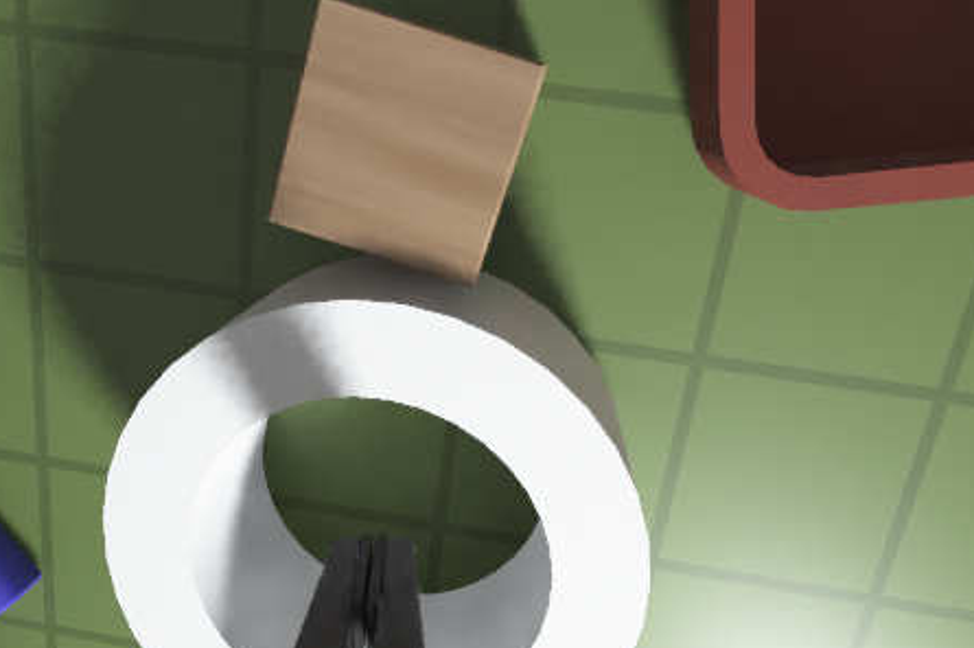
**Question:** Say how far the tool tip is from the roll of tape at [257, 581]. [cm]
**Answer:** I'd put it at 5.5 cm.

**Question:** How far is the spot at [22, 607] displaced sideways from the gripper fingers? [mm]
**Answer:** My estimate is 112 mm left.

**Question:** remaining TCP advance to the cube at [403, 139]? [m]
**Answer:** 0.021 m more.

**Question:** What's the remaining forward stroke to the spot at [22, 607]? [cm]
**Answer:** Approximately 6.3 cm.

